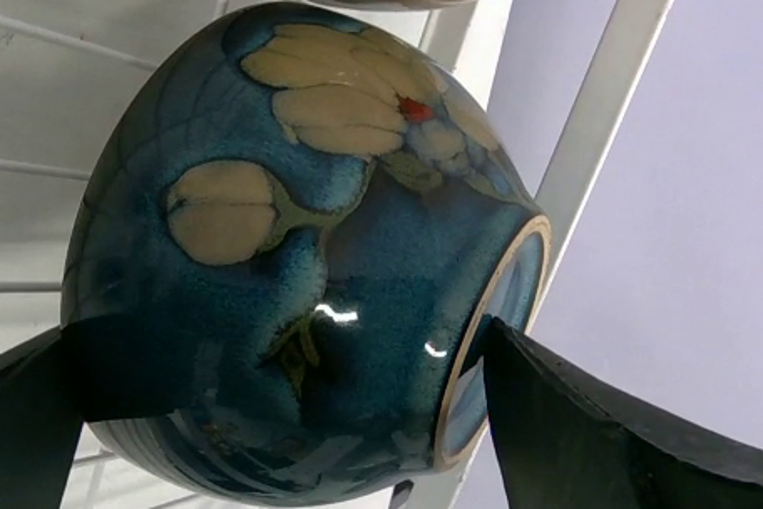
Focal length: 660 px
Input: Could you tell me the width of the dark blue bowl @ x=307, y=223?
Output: Approximately 0.078 m
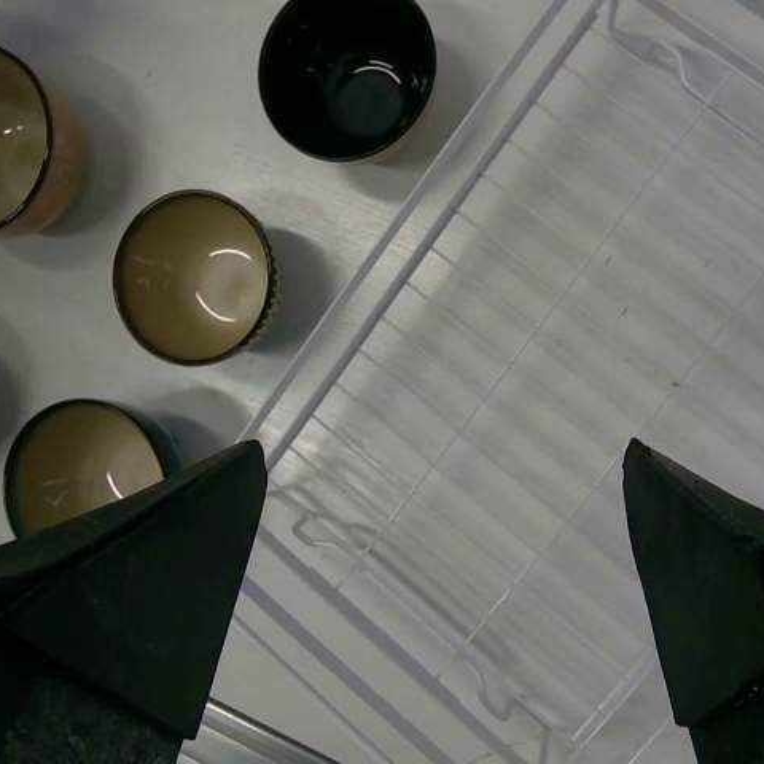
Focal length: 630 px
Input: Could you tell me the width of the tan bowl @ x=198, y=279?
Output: Approximately 0.105 m
